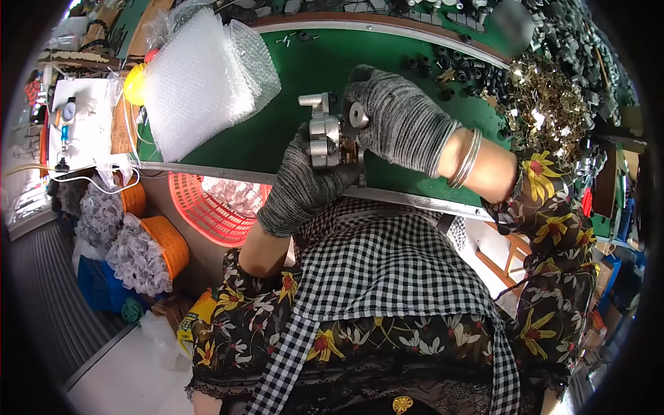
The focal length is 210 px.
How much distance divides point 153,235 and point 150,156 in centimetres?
108.0

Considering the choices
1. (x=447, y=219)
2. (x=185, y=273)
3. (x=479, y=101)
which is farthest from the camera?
(x=185, y=273)

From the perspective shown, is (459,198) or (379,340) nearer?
(379,340)

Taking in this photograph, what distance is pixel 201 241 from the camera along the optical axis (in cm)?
138.4

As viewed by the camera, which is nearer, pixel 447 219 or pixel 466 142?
pixel 466 142

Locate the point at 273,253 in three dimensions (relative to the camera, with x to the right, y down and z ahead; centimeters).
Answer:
(-6.7, 6.3, 24.8)

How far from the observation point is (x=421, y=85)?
0.873 feet

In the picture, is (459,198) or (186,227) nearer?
(459,198)

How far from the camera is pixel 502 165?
128mm

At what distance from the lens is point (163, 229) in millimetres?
1187

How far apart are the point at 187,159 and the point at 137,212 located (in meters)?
1.55

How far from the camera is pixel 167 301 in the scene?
45.72 inches

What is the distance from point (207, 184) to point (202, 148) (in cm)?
93.3

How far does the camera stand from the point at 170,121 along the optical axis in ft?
0.87

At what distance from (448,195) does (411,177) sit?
6.6 cm

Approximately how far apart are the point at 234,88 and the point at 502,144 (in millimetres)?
434

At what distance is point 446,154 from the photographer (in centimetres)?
14.4

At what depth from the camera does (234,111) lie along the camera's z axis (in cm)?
28.6

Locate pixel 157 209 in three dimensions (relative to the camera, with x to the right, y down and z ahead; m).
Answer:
(-1.424, 0.058, 1.347)

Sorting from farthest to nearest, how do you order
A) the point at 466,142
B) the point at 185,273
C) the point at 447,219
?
the point at 185,273, the point at 447,219, the point at 466,142

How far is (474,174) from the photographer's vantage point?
0.14 meters

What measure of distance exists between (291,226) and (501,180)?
0.680 feet

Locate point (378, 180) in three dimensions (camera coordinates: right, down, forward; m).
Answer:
(0.071, -0.031, 0.301)
